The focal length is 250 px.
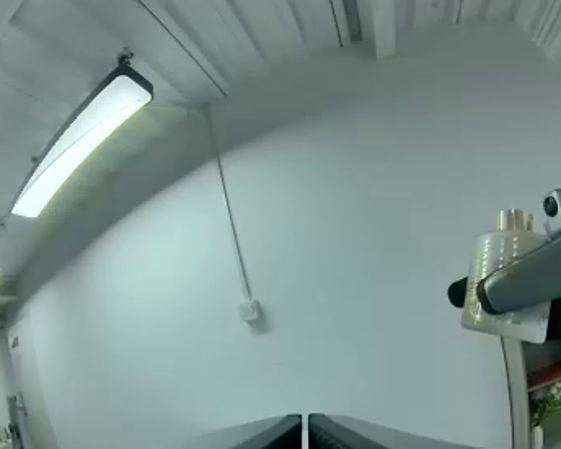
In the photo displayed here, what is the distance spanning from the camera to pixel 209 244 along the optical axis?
1.274 m

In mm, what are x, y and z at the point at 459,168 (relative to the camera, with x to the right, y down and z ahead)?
(748, -281, 938)

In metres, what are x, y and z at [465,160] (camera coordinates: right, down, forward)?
(0.782, -0.324, 0.938)

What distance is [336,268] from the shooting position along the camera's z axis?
99.9 centimetres

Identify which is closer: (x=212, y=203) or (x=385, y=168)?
(x=385, y=168)

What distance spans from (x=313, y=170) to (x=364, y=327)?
0.737m

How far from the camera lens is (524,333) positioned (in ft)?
0.336

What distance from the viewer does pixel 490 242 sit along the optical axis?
0.487 ft

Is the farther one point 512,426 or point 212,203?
point 212,203

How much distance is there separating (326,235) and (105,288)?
159.2 cm

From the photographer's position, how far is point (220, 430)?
37.95 inches

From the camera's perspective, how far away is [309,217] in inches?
43.74

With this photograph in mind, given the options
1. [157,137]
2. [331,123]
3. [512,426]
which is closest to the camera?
[512,426]

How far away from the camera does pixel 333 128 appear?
1.200 m

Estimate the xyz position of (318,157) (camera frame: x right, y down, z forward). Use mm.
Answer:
(174, -317, 1180)

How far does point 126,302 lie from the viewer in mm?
1434

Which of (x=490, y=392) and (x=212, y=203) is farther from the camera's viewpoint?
(x=212, y=203)

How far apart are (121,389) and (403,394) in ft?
5.837

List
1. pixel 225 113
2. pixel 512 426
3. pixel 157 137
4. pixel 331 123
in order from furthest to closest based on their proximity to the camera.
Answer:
pixel 157 137, pixel 225 113, pixel 331 123, pixel 512 426

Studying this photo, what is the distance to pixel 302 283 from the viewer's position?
103.4 cm

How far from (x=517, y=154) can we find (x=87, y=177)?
2.622m

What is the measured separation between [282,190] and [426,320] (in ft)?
2.805

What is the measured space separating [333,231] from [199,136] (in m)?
1.023
